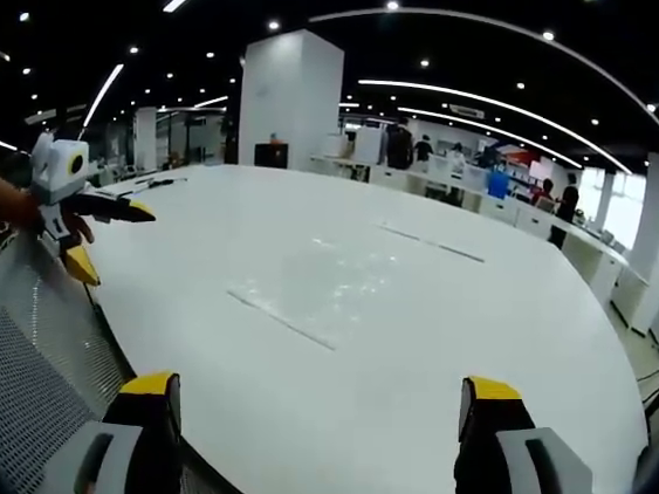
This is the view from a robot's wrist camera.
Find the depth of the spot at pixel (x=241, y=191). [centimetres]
About 82.7 cm.

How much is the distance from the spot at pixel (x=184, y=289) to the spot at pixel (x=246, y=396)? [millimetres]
About 188 mm.

